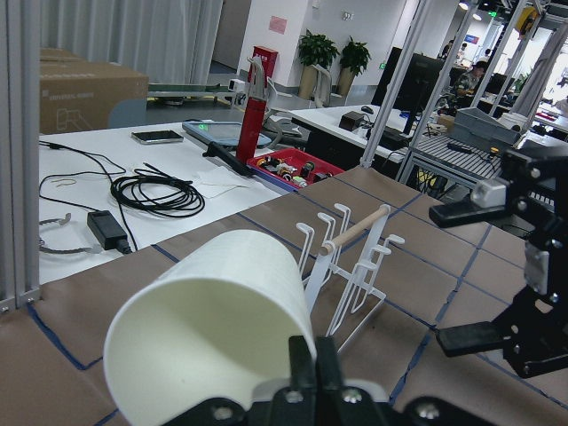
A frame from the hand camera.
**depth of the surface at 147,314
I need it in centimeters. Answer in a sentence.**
The z-distance from the camera to the surface at 147,314 is 17.3 centimeters.

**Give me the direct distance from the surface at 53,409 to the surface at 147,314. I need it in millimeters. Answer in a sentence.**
In the real scene, the surface at 53,409 and the surface at 147,314 are separated by 368 millimeters, point to point.

